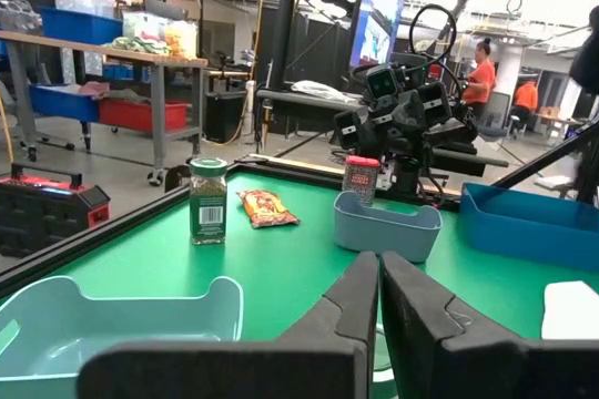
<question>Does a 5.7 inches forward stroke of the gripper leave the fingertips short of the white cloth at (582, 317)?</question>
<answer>Yes</answer>
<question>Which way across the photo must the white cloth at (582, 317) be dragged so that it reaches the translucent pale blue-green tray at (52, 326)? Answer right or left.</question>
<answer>Left</answer>
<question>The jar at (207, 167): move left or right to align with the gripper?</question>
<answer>Right</answer>
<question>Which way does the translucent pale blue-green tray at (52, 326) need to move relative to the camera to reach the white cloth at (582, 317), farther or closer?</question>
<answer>Farther</answer>
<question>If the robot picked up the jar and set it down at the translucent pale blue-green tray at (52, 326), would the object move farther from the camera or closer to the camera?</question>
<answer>Closer</answer>
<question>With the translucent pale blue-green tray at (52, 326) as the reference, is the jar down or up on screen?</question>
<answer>Up</answer>
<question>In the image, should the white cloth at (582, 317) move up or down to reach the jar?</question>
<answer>Up</answer>
